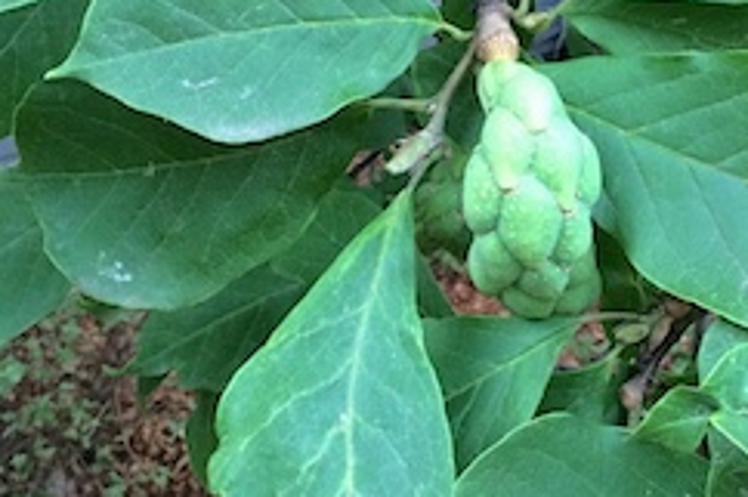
Looking at the green fruit cluster at (530, 199), how wide is it? I need it in cm.
~3.0 centimeters
What's the distance between the green leaf at (341, 470) and the green fruit cluster at (530, 199)? I need it in cm.
~8.0 centimeters
Longest visible extent of the green fruit cluster at (530, 199)? I need it in cm.
~5.9 centimeters
Guess how far the green fruit cluster at (530, 199) is from the lens. I need it in cm.
~50.8 centimeters
How far off is the green leaf at (341, 470) from whoever took this picture? I need it in cm.
~52.7 centimeters
